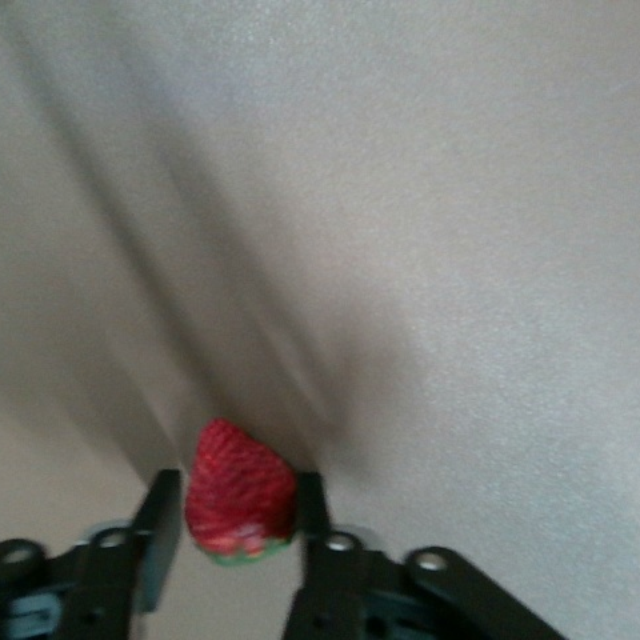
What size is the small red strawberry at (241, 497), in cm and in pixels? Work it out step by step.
Actual size ≈ 3.1 cm
Opposite edges: (234, 556), (249, 435)
Apparent size = √((249 − 234)² + (556 − 435)²) = 122 px
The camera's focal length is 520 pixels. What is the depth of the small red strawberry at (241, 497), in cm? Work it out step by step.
Distance from the camera = focal length × actual size / apparent size = 520 × 3.1 / 122 = 13.2 cm
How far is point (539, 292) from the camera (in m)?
0.132
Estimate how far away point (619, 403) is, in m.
0.137
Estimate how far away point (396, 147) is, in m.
0.128
